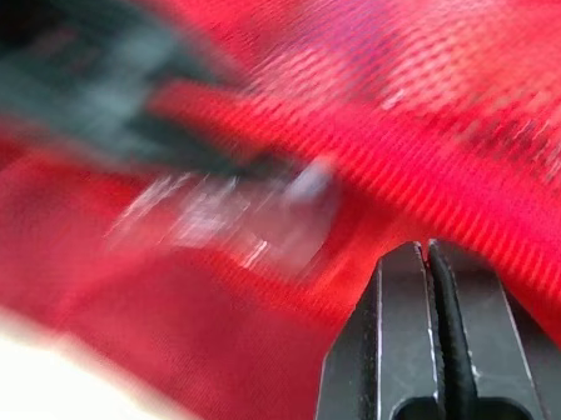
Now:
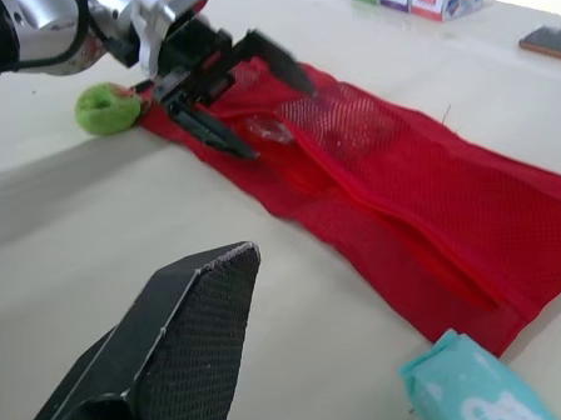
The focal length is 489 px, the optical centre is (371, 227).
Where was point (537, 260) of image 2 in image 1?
out of view
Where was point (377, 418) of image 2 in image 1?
out of view
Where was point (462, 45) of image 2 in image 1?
out of view
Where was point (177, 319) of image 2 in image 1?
on the gripper
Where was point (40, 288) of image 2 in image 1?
out of view
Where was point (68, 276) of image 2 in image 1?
out of view
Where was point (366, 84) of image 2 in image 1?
out of view
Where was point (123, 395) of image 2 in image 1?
on the gripper
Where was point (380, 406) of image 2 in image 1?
out of view
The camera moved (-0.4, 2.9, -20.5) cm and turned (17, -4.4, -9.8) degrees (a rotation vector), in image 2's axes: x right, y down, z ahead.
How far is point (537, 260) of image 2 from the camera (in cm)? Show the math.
Match in image 1: out of view, so can't triangulate
Depth ≈ 29.8 cm
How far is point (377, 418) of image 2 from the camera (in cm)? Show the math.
Match in image 1: out of view, so can't triangulate
Depth ≈ 23.2 cm
